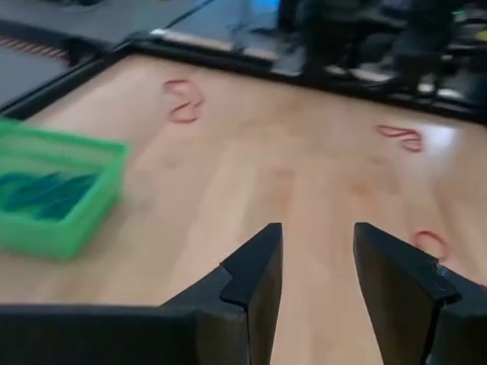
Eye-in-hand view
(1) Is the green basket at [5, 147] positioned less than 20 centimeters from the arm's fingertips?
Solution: nope
